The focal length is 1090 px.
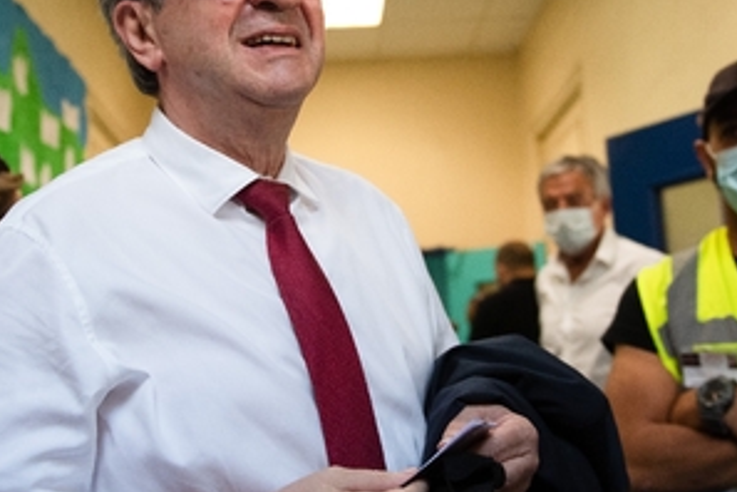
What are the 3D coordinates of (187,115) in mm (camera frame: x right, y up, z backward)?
(-208, 150, -1250)

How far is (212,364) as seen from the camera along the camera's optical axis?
1058 millimetres

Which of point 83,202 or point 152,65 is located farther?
point 152,65

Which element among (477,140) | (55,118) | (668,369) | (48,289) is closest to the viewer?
(48,289)

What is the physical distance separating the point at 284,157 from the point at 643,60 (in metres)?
3.58

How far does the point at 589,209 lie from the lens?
10.1 feet

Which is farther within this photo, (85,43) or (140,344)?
(85,43)

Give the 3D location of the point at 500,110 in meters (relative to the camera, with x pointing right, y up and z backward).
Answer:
(0.84, 0.86, -6.93)

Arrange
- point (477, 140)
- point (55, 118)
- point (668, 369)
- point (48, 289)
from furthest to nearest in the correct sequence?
point (477, 140), point (55, 118), point (668, 369), point (48, 289)

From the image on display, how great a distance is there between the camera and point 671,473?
66.1 inches

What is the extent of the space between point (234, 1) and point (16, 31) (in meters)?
2.48

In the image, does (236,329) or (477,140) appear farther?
(477,140)

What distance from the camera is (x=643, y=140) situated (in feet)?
13.0

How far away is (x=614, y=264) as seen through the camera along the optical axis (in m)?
3.05

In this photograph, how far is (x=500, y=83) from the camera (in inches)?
272

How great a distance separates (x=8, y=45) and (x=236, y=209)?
2452 mm

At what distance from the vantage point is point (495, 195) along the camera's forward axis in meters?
6.92

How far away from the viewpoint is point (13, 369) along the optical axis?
3.28 feet

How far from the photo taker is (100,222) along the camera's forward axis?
1.10 m

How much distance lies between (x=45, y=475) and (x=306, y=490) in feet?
0.77

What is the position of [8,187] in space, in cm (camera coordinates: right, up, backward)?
(-71, 12, -217)

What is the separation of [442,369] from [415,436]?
8cm

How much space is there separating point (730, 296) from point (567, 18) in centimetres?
407
